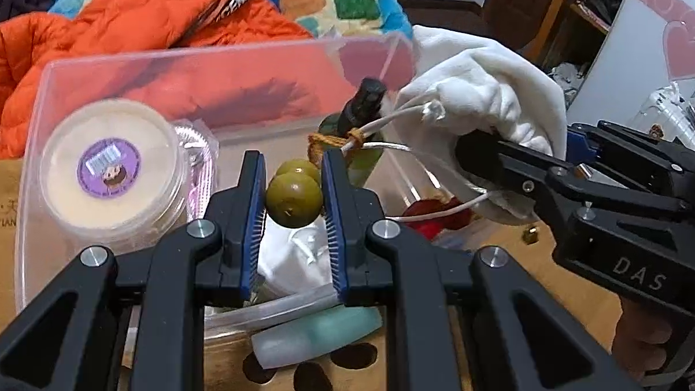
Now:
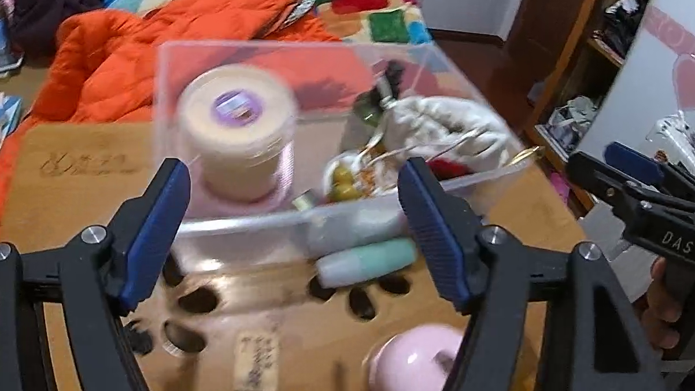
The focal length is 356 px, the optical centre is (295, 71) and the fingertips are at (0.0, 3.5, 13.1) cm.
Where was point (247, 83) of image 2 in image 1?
[124, 127]
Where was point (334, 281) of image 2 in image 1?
[275, 360]
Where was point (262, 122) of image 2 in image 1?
[137, 189]
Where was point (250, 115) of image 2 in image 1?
[122, 178]
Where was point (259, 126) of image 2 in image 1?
[133, 196]
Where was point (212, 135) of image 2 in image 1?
[73, 211]
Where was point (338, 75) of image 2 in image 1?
[285, 74]
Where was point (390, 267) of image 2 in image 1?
[347, 339]
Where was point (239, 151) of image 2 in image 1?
[103, 236]
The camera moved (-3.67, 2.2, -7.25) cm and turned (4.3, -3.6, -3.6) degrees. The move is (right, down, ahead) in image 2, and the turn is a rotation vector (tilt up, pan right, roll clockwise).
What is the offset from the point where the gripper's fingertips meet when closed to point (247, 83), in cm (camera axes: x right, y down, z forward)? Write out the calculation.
Same point in image 1: (124, 127)
Lens distortion: too large to triangulate
Estimated depth ≈ 21.4 cm
Right of the camera = (x - centre x) * depth / focal length = (247 - 295) * 21.4 / 356 = -2.9 cm
Down from the camera = (y - centre y) * depth / focal length = (83 - 71) * 21.4 / 356 = 0.7 cm
From the fingertips = (right, down, depth) - fingertips = (-2.9, 0.7, 21.4) - (0.0, 3.5, 13.1) = (-2.9, -2.8, 8.3) cm
Between the fingers? no
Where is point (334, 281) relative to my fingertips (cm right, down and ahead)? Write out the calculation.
Same point in image 1: (275, 360)
Lens distortion: too large to triangulate
Estimated depth ≈ 19.6 cm
Right of the camera ≈ 2.4 cm
Down from the camera ≈ 13.3 cm
From the fingertips = (right, down, depth) - fingertips = (2.4, 13.3, 19.6) - (0.0, 3.5, 13.1) = (2.4, 9.8, 6.5) cm
Between the fingers? no
